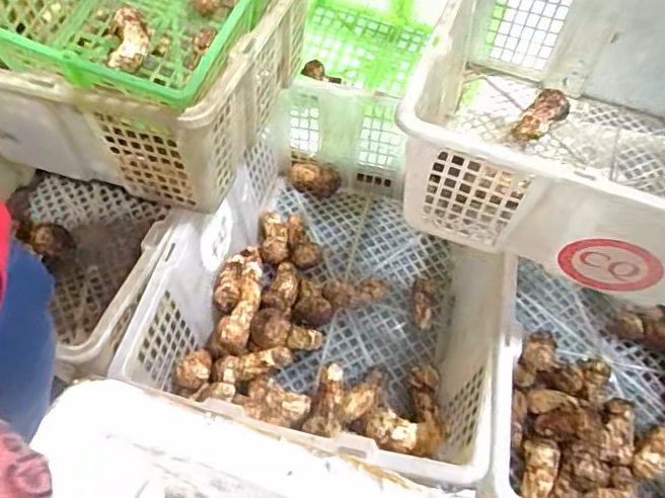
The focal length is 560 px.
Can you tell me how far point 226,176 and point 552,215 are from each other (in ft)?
1.11

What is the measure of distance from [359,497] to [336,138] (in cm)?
58.1

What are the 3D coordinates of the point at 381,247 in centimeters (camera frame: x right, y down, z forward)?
(6.9, -0.2, 79.3)

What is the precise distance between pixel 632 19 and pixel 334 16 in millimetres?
469

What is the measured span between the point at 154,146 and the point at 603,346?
0.59 metres

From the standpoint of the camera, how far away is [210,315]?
2.255 ft

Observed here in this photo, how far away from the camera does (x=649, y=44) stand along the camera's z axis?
659mm

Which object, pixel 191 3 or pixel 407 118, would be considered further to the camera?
pixel 191 3

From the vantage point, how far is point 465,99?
0.72m

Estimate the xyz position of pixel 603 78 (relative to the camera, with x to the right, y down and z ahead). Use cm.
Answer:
(33.8, -21.3, 70.2)

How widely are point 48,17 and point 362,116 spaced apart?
1.302 ft

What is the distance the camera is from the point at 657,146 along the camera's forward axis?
2.234 ft

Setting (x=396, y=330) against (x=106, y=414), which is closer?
(x=106, y=414)

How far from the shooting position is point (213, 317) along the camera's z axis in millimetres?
686

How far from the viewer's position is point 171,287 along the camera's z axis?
1.965 feet

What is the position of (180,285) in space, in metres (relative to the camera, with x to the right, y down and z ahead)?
(-0.165, 0.040, 0.613)

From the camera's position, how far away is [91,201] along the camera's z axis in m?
0.83

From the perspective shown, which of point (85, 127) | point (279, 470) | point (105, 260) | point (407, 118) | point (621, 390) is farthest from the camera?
point (105, 260)

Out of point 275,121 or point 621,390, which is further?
point 275,121

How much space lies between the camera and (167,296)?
0.59 meters

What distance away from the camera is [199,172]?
1.833 ft

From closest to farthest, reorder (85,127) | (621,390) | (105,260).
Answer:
(85,127) → (621,390) → (105,260)

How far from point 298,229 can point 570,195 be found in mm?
402
